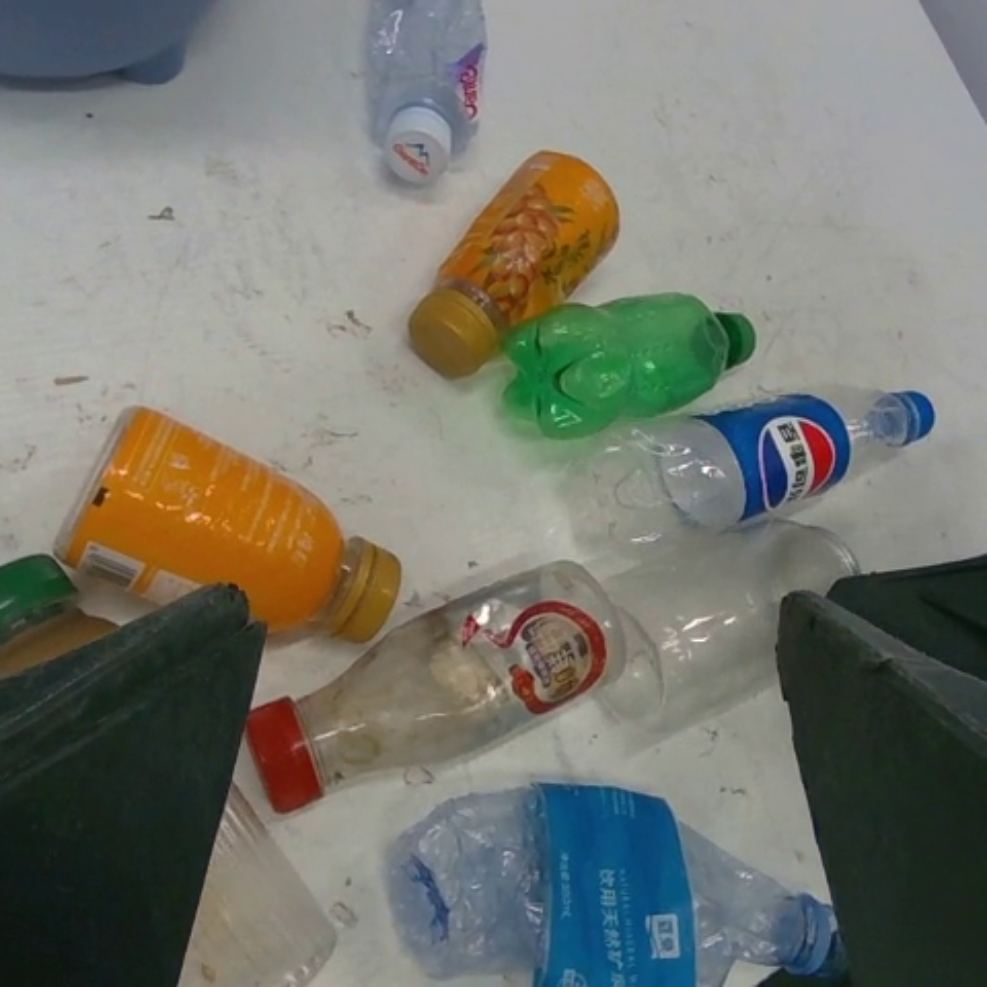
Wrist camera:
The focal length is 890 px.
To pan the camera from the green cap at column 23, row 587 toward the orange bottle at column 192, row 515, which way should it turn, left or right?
Right.
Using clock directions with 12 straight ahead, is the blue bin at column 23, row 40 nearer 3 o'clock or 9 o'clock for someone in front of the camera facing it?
3 o'clock.
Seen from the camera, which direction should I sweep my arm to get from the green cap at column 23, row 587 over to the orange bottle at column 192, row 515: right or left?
Right.
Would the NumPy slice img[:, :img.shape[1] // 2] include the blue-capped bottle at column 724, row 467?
No.
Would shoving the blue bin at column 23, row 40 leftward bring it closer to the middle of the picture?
No.
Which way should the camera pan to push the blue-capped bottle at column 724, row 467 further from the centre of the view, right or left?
Left.
